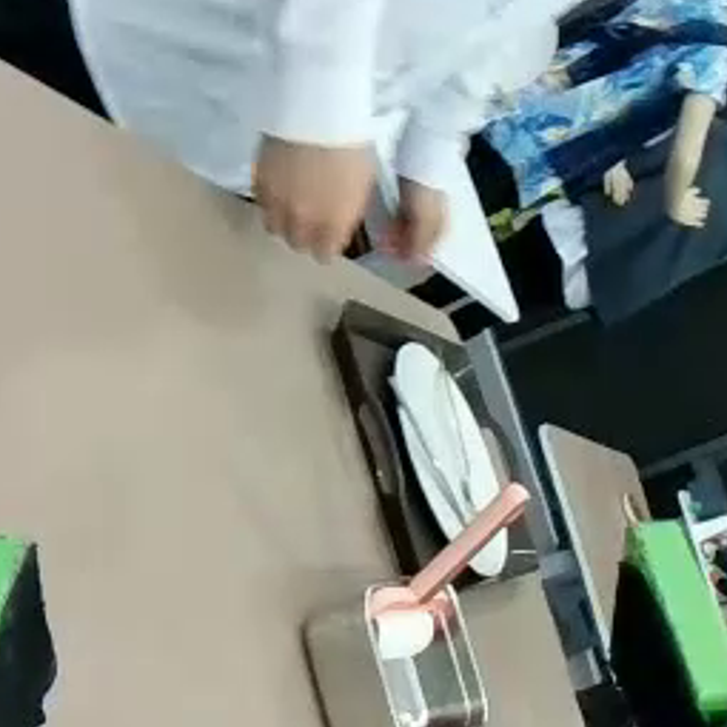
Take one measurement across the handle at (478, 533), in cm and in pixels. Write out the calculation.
Actual size ≈ 11.2 cm
Opposite edges: (414, 599), (524, 488)
Size in the image = √((524 - 414)² + (599 - 488)²) = 156 px
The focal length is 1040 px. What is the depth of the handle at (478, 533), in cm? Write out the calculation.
Distance from the camera = focal length × actual size / size in the image = 1040 × 11.2 / 156 = 74.7 cm
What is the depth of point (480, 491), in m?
1.095
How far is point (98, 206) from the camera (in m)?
0.666
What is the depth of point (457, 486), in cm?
104.7
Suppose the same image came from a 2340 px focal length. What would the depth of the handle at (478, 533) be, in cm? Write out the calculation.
Distance from the camera = focal length × actual size / size in the image = 2340 × 11.2 / 156 = 168.0 cm
